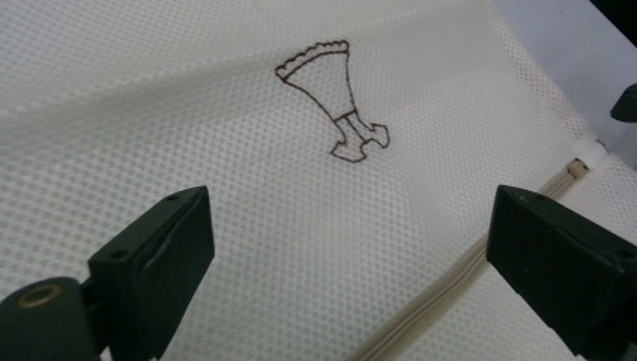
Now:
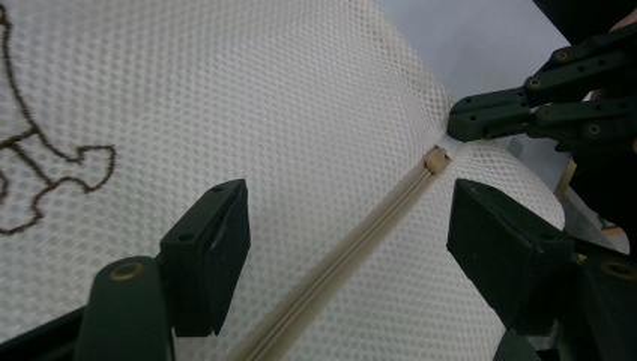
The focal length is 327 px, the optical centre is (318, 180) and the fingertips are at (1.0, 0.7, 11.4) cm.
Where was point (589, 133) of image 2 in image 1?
out of view
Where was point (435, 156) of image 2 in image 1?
[576, 166]
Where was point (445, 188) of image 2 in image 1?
[586, 190]
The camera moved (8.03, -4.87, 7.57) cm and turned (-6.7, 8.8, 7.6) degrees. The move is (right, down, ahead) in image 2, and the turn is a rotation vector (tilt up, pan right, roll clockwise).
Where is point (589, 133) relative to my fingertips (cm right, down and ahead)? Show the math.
Match in image 1: out of view, so can't triangulate
Estimated depth ~ 16.6 cm
Right of the camera = (x - centre x) * depth / focal length = (589 - 318) * 16.6 / 327 = 13.8 cm
Down from the camera = (y - centre y) * depth / focal length = (133 - 180) * 16.6 / 327 = -2.4 cm
Offset = (right, down, depth) - fingertips = (13.8, -2.4, 16.6) - (1.0, 0.7, 11.4) = (12.8, -3.1, 5.2) cm
If I closed now, would that point be between the fingertips? no
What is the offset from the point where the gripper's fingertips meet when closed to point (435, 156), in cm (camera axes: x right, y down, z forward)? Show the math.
Match in image 1: (576, 166)
Lens distortion: small
With the camera's turn undone = (576, 166) rotated by (6.7, -8.8, -7.6) degrees = (500, 102)
Parallax in x = 500 - 435 = 65 px
Pixels from centre = 500 - 318 = 182 px
Depth = (focal length * move right - pixels from centre * move ahead) / parallax = (327 * 8.03 - 182 * 7.57) / 65 = (2625.81 - 1377.74) / 65 = 1248.07 / 65 = 19.2 cm
Right of the camera = (x - centre x) * depth / focal length = (435 - 318) * 19.2 / 327 = 6.9 cm
Down from the camera = (y - centre y) * depth / focal length = (156 - 180) * 19.2 / 327 = -1.4 cm
Offset = (right, down, depth) - fingertips = (6.9, -1.4, 19.2) - (1.0, 0.7, 11.4) = (5.9, -2.1, 7.8) cm
If I closed now, would that point be between the fingertips? no
